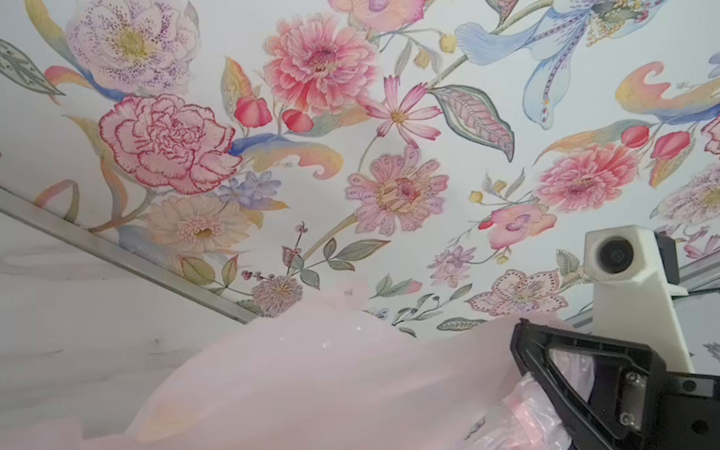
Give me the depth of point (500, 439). 220 mm
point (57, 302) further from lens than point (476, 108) nope
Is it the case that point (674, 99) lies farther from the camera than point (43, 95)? yep
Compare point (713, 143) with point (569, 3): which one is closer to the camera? point (569, 3)
